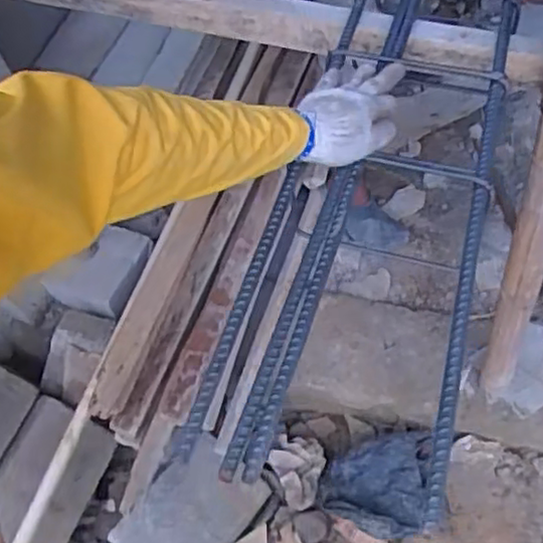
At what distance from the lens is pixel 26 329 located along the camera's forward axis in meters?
1.86

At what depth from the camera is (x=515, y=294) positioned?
1.19 m

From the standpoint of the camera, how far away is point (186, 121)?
54.1cm

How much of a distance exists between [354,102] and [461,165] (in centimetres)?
147.6

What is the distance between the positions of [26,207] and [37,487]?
1.38m

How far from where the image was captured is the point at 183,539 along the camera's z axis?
5.443ft

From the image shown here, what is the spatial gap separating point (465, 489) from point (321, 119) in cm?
114.6

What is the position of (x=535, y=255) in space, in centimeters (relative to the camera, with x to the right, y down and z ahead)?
(43.2, -2.8, 108.8)

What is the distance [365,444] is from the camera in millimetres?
1582

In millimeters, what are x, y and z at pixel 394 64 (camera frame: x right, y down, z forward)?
(148, -248, 785)

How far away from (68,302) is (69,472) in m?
0.46

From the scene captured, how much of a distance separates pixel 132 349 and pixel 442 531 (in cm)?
79.2

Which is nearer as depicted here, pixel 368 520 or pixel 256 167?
pixel 256 167

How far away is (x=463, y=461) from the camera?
1.58 m

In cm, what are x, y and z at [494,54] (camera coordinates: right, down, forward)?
(28.8, -28.2, 84.3)

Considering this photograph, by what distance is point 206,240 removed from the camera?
1866 millimetres

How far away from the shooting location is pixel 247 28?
0.99m

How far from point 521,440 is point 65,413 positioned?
106.8 centimetres

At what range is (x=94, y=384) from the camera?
158.5cm
